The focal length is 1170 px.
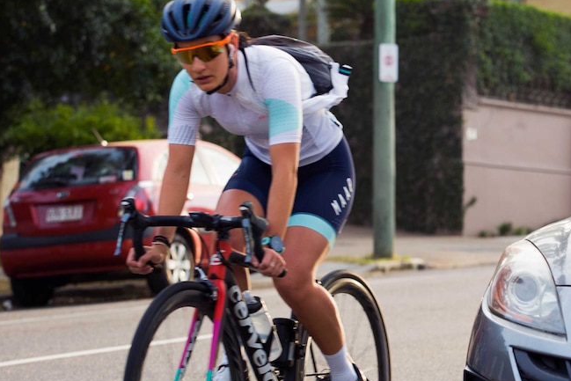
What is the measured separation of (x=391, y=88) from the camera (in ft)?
51.9

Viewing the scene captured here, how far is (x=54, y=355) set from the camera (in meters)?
8.02

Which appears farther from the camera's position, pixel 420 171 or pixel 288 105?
pixel 420 171

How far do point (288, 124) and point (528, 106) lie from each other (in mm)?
20326

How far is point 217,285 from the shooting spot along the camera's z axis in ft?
12.8

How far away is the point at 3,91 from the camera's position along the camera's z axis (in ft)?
52.3

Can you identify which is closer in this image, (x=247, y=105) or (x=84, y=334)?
(x=247, y=105)

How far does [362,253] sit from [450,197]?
5.60 m

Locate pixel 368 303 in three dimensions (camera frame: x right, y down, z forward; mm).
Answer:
(346, 471, 4889)

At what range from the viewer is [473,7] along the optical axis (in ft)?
72.5

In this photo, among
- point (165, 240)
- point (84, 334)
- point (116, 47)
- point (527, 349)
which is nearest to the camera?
point (527, 349)

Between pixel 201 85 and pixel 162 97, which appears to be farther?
pixel 162 97

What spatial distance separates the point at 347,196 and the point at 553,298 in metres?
1.11

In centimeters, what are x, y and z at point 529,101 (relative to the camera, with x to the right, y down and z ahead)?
(502, -183, 2390)

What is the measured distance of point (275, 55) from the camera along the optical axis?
4162mm

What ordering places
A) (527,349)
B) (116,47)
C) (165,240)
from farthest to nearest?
(116,47) > (165,240) > (527,349)

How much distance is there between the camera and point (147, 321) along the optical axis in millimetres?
3576

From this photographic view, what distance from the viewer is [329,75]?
4.41 metres

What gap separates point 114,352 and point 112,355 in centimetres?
12

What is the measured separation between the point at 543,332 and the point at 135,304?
8.31m

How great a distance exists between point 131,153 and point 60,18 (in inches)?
158

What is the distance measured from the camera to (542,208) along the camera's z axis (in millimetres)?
24173

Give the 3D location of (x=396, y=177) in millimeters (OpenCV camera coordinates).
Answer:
(2205, -262, 23177)
